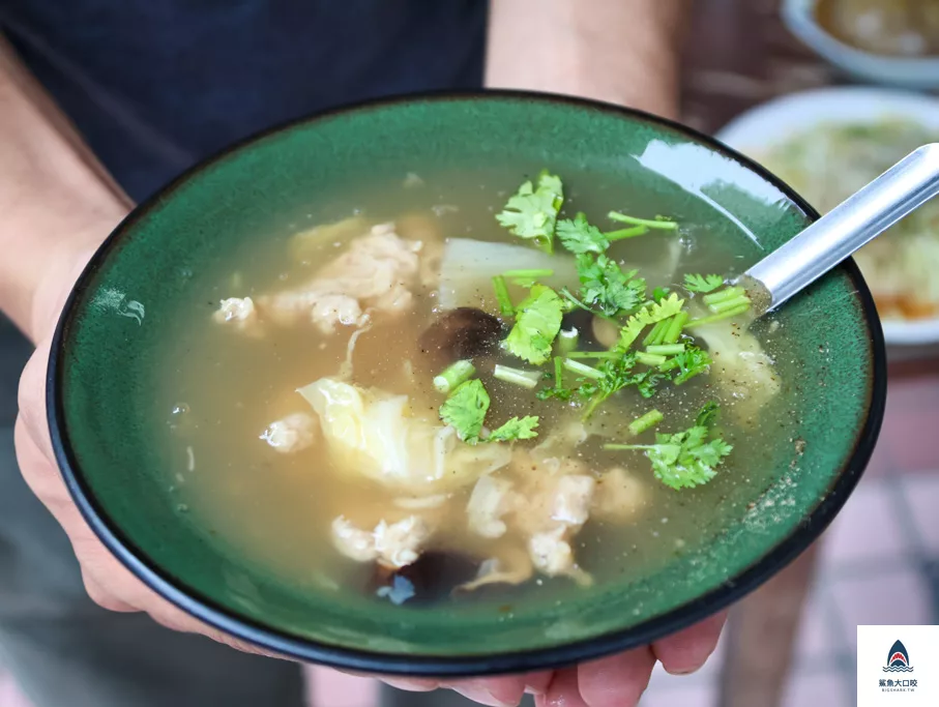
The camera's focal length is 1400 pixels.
### How far is it from the chopped green onion seen at (643, 222) over to the cabbage piece seen at (394, 440)? [cm] Number only.
9.8

### Depth to the cabbage piece seen at (394, 440), please. [cm] Number only.
34.5

### Estimate the actual length of the cabbage piece seen at (394, 440). [cm] Number only.
4.9

### real length of the chopped green onion seen at (643, 222)? [cm] Number only.
2.0

### How far does the chopped green onion seen at (643, 222) lie from the point of view of this shot? [cm] Number only.
38.8

